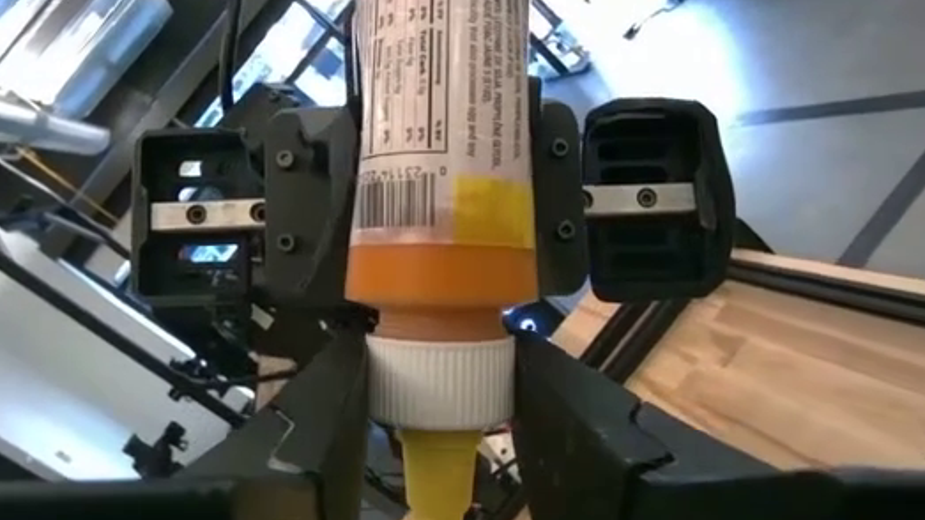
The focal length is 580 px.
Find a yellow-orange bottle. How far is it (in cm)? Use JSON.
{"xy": [441, 255], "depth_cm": 9.7}
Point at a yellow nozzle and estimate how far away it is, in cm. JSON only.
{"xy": [441, 451], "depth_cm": 10.0}
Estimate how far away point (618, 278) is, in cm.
18.1
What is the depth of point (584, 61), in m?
4.395
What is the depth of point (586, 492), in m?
0.076
